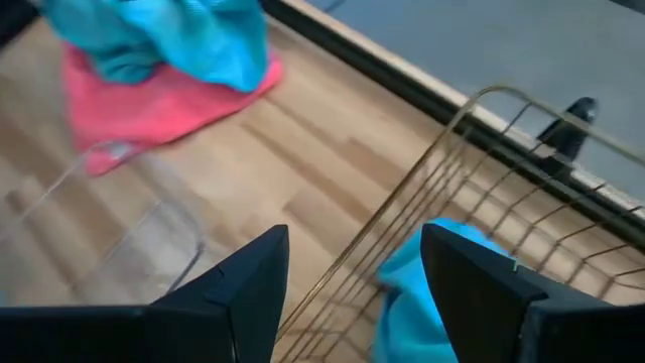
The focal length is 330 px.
Does pixel (x=376, y=92) appear closer to the camera than pixel (x=458, y=293) in this picture? -> no
depth of pixel (x=480, y=209)
[cm] -> 32 cm
Can you measure pixel (x=171, y=74) to pixel (x=458, y=293), in cm? -> 42 cm
Estimate how far from the lens pixel (x=473, y=53) is. [cm] -> 133 cm
If I'm looking through this camera, how far away is pixel (x=556, y=193), in cm? -> 31 cm
what is distance of pixel (x=171, y=74) to the camera
[cm] -> 39 cm
Say the depth of pixel (x=401, y=109). [cm] -> 37 cm
